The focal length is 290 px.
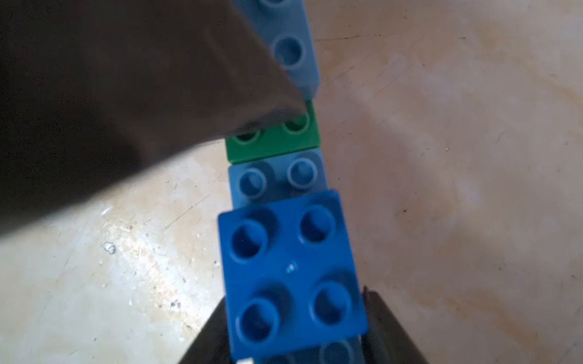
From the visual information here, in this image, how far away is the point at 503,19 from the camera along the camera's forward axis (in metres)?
0.179

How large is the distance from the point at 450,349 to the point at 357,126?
12.5 centimetres

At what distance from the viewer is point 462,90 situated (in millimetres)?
177

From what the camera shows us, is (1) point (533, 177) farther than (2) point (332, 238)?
Yes

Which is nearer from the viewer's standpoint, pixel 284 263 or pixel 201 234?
pixel 284 263

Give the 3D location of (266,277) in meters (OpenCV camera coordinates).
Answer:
(-0.007, 0.023, 0.082)

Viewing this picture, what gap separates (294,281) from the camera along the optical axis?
81 millimetres

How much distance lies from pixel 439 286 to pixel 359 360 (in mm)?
101

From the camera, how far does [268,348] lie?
8.0 centimetres

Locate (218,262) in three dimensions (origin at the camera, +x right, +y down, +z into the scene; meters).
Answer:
(-0.042, 0.043, 0.175)

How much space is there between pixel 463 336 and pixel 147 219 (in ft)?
0.618

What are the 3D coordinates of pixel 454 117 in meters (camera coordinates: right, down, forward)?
(0.101, -0.038, 0.176)

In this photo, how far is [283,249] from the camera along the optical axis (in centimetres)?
8.2

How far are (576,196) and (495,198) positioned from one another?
46mm

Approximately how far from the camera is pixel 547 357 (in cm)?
16.1

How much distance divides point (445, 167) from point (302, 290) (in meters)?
0.133

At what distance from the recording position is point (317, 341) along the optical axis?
0.080m

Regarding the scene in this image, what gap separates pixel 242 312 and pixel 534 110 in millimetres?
200

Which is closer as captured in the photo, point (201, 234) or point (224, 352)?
point (224, 352)

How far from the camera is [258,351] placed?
0.264ft

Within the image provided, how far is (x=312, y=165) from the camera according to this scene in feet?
0.321
